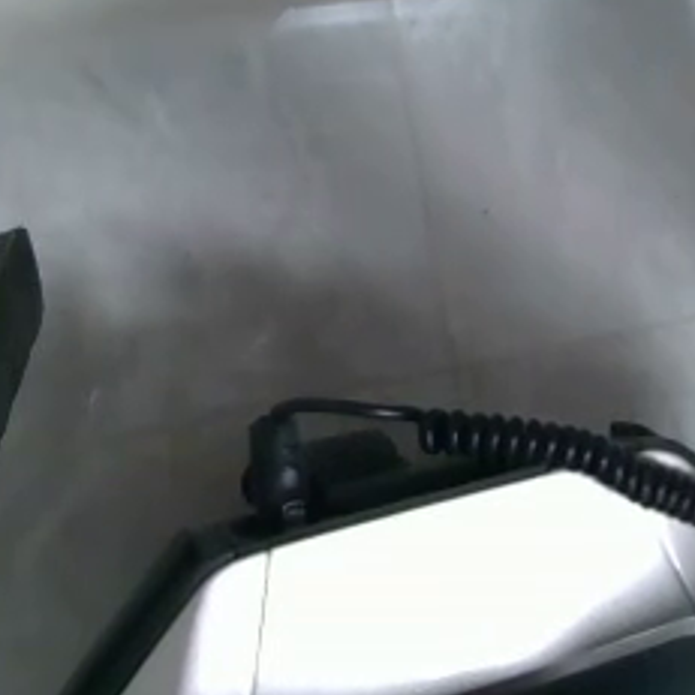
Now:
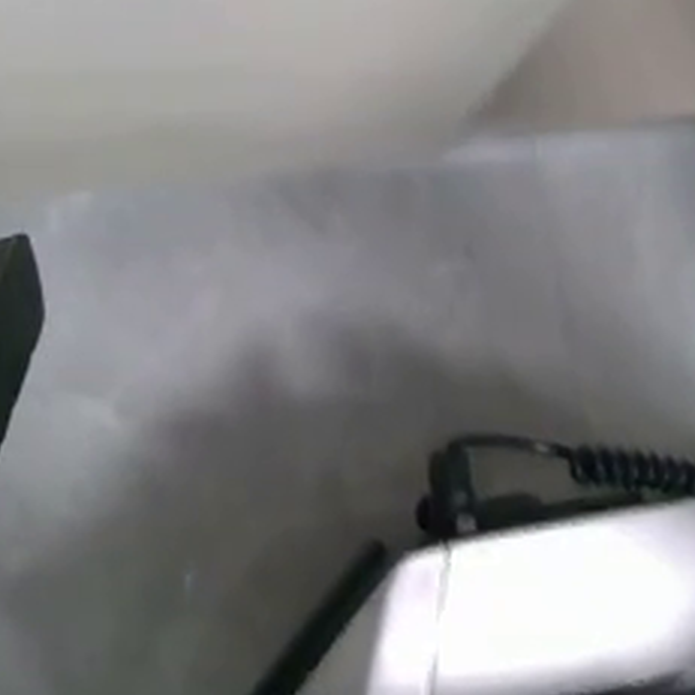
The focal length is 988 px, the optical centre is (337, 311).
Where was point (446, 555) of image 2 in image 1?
[268, 557]
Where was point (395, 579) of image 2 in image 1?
[207, 594]
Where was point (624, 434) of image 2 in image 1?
[492, 343]
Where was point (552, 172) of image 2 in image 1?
[411, 40]
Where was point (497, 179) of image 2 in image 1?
[347, 48]
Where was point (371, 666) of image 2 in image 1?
out of view
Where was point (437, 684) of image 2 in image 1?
out of view
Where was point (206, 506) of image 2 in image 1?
[7, 455]
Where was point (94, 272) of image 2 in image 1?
out of view
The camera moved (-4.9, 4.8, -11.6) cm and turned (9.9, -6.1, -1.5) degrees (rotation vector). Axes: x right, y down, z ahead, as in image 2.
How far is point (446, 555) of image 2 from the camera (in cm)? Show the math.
Match in image 1: (268, 557)
Lens distortion: small
Corrected for the turn = (268, 557) rotated by (-9.9, 6.1, 1.5) degrees = (363, 747)
Shift in y = 747 − 555 = 192 px
Pixels from centre = 747 − 311 = 436 px
Depth = (focal length × move down − pixels from centre × move ahead) / shift = (988 × 4.8 − 436 × (-11.6)) / 192 = (4742.4 − (-5057.6)) / 192 = 9800 / 192 = 51.0 cm
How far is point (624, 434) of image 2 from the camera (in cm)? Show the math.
Match in image 1: (492, 343)
Lens distortion: small
Corrected for the turn = (492, 343) rotated by (-9.9, 6.1, 1.5) degrees = (604, 525)
Shift in y = 525 − 434 = 91 px
Pixels from centre = 525 − 311 = 214 px
Depth = (focal length × move down − pixels from centre × move ahead) / shift = (988 × 4.8 − 214 × (-11.6)) / 91 = (4742.4 − (-2482.4)) / 91 = 7224.8 / 91 = 79.4 cm
